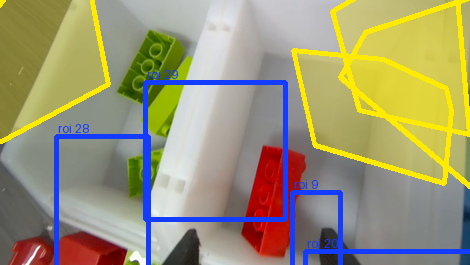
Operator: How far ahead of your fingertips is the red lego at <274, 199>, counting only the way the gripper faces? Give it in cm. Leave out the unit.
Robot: 4.7
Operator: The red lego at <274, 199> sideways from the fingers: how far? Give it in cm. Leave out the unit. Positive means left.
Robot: -1.0
